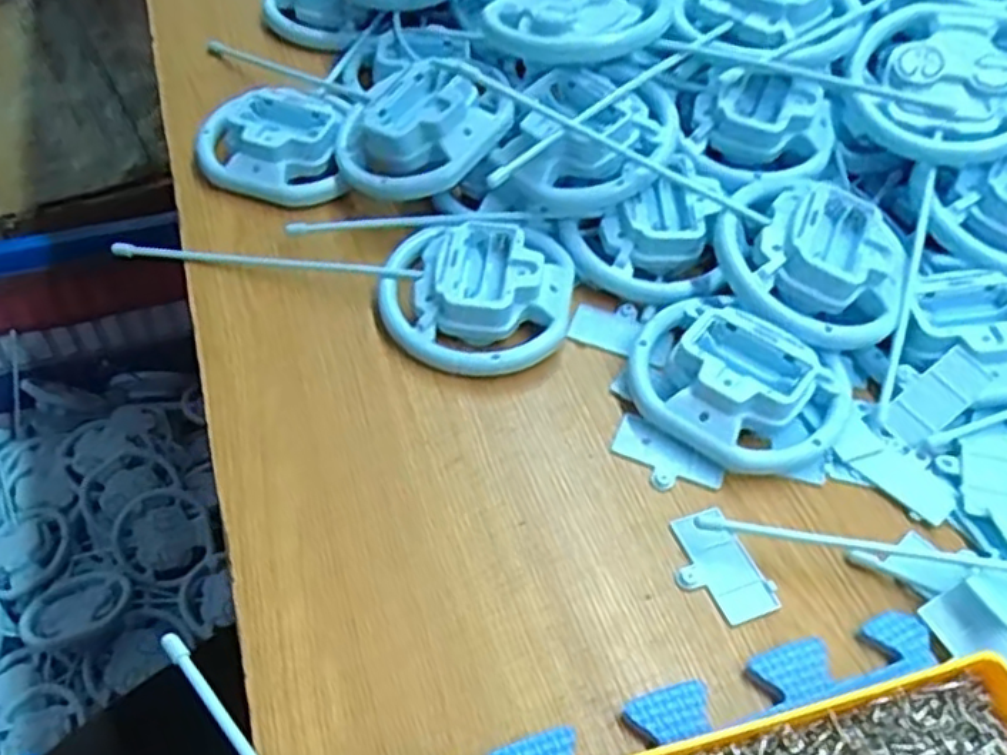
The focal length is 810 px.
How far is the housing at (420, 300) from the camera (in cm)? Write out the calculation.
Opposite edges: (119, 257), (572, 260)
True span ~ 24.6 cm
Span in pixels = sqrt((572 - 119)**2 + (260 - 257)**2) = 453 px
Distance = focal length * true span / span in pixels = 810 * 24.6 / 453 = 44.0 cm
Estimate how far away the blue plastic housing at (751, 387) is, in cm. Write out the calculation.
Opposite edges: (640, 331), (834, 448)
True span ~ 11.1 cm
Span in pixels = sqrt((834 - 640)**2 + (448 - 331)**2) = 227 px
Distance = focal length * true span / span in pixels = 810 * 11.1 / 227 = 39.6 cm
